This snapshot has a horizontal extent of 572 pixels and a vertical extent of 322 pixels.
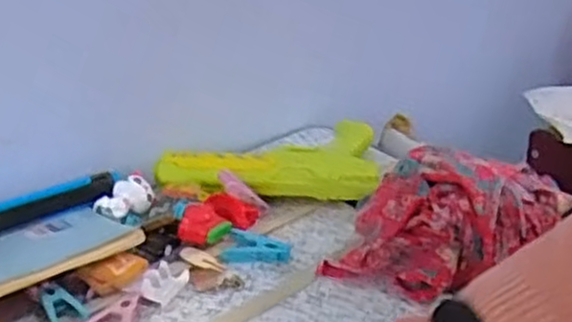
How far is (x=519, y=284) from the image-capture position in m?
0.374

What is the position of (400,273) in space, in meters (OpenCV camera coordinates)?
(0.086, 0.085, 0.576)

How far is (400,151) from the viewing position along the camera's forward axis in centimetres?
94.7

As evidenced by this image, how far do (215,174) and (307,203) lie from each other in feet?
0.287

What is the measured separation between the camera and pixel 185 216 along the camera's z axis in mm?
622

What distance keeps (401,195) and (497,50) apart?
2.228ft

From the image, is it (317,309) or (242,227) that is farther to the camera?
(242,227)

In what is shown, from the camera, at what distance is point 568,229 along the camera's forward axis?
387 mm

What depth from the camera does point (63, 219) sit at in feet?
2.089

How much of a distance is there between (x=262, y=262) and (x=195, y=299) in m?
0.065

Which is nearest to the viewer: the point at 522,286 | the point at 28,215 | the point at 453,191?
the point at 522,286

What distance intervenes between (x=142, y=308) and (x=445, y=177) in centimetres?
24.9

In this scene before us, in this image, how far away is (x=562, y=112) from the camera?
3.093 feet

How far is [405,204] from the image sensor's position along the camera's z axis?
1.918 feet

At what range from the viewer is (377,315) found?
56.5cm

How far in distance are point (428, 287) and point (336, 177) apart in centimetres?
15.6

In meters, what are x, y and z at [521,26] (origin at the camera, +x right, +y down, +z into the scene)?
(0.365, -0.208, 1.156)

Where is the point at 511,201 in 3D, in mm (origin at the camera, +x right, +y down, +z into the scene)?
(166, 30, 559)

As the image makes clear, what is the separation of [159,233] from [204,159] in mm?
89

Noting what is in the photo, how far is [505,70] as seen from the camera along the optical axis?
1.211 m

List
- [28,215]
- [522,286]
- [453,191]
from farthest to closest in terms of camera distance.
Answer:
[28,215] > [453,191] > [522,286]

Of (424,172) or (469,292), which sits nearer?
(469,292)

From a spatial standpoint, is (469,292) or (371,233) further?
(371,233)
